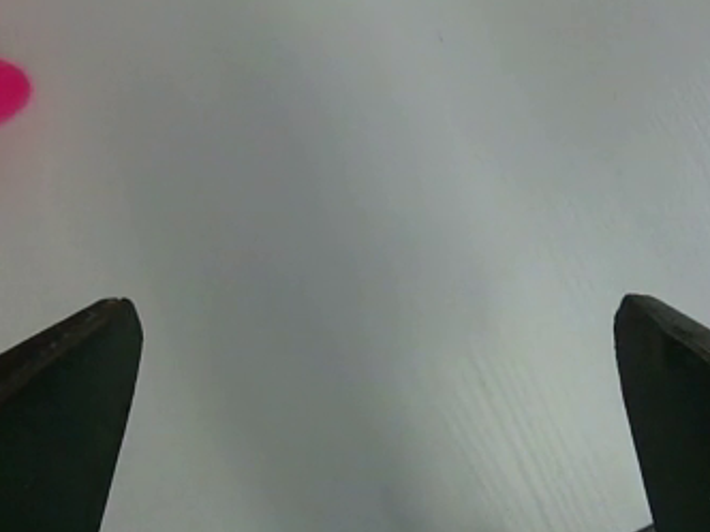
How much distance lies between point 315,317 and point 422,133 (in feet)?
0.363

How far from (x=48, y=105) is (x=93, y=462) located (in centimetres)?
36.0

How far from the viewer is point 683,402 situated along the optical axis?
4.59 inches

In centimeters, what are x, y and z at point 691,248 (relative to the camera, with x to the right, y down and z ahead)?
(17.3, -0.9, 42.4)

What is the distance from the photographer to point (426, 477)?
43.5cm

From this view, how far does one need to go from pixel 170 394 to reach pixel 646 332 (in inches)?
13.70

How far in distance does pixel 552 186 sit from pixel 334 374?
149 millimetres

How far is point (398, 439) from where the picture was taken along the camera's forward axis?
43.6 cm

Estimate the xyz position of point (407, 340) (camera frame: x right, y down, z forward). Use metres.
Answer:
(0.027, 0.038, 0.435)

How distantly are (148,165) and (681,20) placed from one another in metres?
0.290

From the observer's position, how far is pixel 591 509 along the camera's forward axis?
0.430 meters

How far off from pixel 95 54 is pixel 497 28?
215 millimetres

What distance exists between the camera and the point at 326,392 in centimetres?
43.8

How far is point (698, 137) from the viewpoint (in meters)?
0.423

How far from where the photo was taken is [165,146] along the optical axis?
1.452ft

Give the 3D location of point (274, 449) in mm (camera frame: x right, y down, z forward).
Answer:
(-41, 95, 441)

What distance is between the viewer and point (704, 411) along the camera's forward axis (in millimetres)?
109

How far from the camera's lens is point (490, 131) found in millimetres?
431
